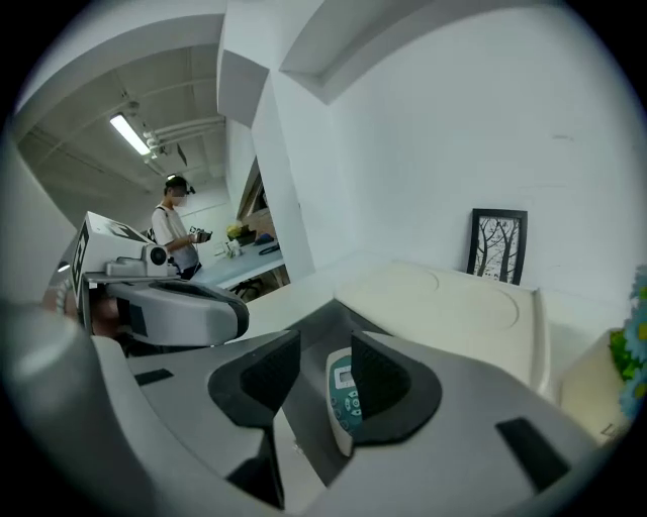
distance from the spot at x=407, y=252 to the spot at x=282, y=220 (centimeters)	50.7
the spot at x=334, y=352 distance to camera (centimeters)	17.0
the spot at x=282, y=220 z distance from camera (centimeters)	64.4
